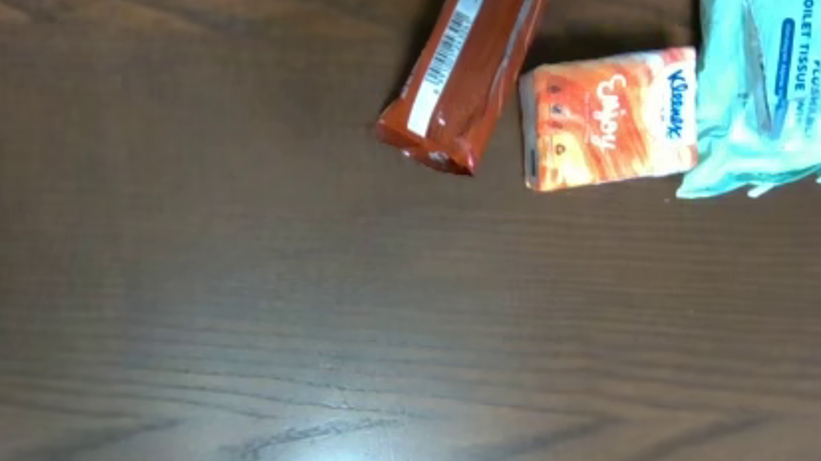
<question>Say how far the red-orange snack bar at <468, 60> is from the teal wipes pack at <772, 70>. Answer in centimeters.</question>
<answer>Approximately 13.0 cm.</answer>
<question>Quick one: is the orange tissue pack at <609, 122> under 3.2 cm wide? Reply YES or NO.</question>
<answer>NO</answer>
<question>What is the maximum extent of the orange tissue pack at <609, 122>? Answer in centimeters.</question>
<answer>That's around 7.5 cm.</answer>
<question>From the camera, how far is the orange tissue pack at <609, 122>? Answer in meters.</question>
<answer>Estimated at 0.279 m.</answer>
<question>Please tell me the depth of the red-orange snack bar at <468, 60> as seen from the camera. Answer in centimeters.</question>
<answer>Roughly 27.5 cm from the viewpoint.</answer>
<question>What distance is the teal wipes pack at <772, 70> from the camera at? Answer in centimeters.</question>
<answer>Roughly 27.3 cm from the viewpoint.</answer>
